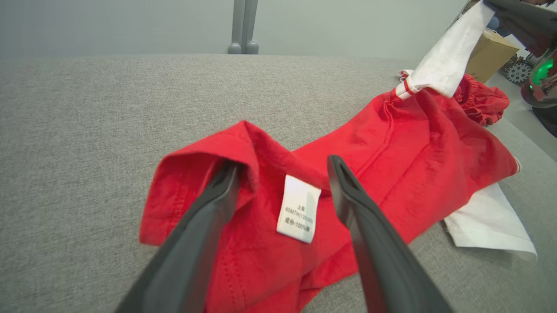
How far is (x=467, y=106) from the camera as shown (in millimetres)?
311

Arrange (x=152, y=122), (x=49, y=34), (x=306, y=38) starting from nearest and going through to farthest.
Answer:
1. (x=152, y=122)
2. (x=49, y=34)
3. (x=306, y=38)

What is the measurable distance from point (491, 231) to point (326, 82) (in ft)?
0.775

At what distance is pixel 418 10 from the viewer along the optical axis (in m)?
0.733

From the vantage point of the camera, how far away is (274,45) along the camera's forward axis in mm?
640

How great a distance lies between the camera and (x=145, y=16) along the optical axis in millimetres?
427

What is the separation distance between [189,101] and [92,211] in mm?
121

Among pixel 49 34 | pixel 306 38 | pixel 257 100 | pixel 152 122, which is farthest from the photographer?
pixel 306 38

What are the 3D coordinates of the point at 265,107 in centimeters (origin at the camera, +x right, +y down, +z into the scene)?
(-1.3, -4.5, 22.5)

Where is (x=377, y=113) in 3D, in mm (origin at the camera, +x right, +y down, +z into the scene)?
(113, -41, 237)

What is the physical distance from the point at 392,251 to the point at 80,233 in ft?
0.516

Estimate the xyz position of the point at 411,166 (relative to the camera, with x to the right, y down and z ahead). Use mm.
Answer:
(128, 17, 200)

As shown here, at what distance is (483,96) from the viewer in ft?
1.021

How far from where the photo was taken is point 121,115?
17.4 cm

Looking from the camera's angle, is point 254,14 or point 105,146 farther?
point 254,14

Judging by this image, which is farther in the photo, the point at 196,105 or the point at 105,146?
the point at 196,105

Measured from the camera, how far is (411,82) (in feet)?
0.703

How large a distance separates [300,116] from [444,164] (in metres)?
0.146

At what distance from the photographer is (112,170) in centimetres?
14.2

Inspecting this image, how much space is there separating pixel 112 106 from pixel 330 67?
0.284 metres

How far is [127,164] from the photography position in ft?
0.485

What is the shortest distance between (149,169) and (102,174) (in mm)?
29

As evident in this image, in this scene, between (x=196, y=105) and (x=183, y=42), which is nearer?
(x=196, y=105)
